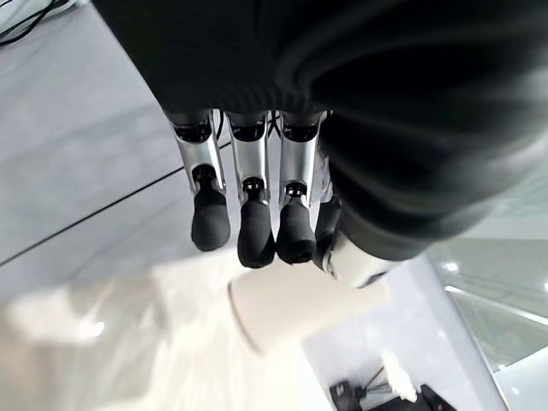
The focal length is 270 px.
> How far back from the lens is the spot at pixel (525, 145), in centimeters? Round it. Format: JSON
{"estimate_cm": 4}
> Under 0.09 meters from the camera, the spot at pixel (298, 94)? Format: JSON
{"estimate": true}
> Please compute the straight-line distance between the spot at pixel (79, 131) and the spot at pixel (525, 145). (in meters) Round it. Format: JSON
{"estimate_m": 0.68}
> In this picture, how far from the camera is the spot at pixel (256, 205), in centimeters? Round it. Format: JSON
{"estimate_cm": 14}
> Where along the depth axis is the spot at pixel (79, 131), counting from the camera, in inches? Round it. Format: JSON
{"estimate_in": 21}
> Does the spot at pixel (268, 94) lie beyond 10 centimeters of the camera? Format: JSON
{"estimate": false}
